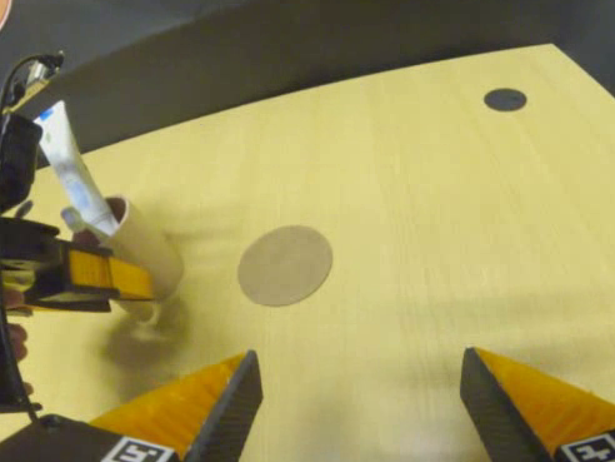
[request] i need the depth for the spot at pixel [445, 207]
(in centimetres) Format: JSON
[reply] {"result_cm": 36.2}
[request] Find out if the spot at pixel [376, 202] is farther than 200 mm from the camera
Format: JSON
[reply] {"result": true}
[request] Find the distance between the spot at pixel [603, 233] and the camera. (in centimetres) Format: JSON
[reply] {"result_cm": 28.2}
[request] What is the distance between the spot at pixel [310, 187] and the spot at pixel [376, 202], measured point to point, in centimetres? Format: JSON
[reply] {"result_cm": 8.1}
